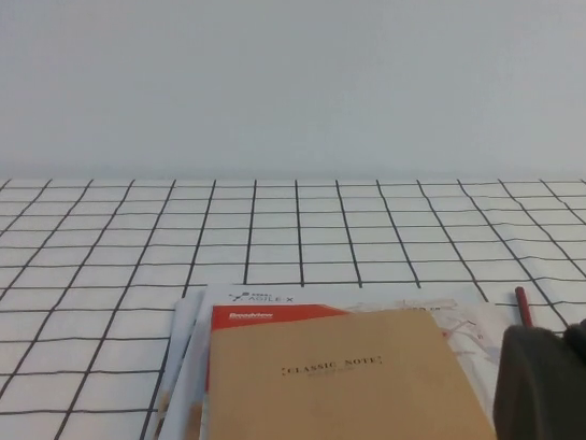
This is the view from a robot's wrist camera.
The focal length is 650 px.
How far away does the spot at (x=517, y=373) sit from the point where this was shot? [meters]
I'd estimate 0.102 m.
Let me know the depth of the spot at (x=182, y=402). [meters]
It's roughly 0.380 m from the lens.
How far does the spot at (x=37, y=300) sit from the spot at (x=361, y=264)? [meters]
Straight line: 0.270 m.
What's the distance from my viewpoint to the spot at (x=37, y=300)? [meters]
0.520 m or so.
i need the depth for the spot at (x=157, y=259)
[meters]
Roughly 0.585 m.
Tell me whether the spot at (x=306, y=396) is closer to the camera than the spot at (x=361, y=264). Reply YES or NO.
YES
